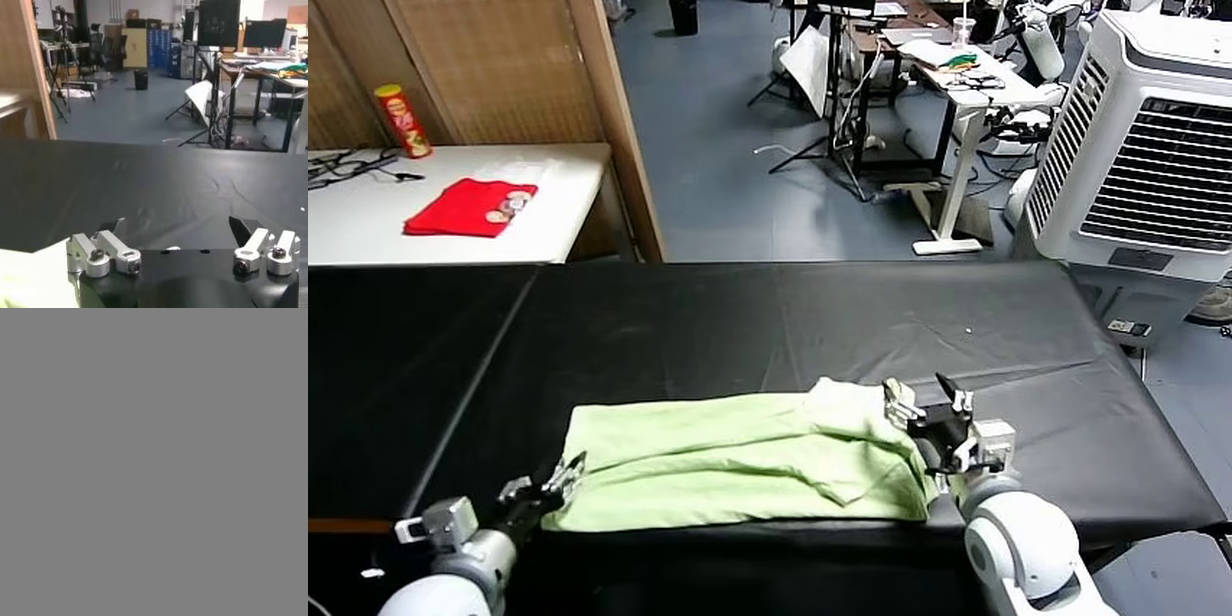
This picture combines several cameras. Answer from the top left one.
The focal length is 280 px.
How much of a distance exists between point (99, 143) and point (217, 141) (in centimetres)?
209.7

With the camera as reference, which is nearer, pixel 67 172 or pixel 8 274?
pixel 8 274

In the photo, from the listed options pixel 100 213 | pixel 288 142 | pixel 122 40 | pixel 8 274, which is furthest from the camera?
pixel 122 40

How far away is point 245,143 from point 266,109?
1.264 metres

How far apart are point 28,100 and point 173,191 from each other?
3.306 feet

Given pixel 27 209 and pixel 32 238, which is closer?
pixel 32 238

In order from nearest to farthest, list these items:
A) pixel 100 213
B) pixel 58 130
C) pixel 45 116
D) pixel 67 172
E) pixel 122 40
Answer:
pixel 100 213
pixel 67 172
pixel 45 116
pixel 58 130
pixel 122 40

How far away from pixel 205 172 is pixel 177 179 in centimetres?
6.0

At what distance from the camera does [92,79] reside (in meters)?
5.517

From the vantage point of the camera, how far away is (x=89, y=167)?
1.741 feet

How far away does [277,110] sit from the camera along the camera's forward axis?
11.919 ft

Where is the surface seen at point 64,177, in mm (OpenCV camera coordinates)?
(-159, 43, 499)

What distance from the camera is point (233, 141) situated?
8.851ft

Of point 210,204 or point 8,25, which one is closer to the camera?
point 210,204

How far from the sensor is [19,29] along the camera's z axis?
54.65 inches

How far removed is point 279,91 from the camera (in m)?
3.660

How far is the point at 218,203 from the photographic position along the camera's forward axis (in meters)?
0.418

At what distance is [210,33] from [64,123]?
6.753 ft

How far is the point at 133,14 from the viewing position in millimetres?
6470

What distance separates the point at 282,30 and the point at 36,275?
402.1cm

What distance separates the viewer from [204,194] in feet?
1.451

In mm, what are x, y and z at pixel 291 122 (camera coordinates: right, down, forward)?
(1101, -252, 2168)

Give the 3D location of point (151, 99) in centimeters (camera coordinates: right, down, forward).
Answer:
(-2.9, -85.1, 439.0)
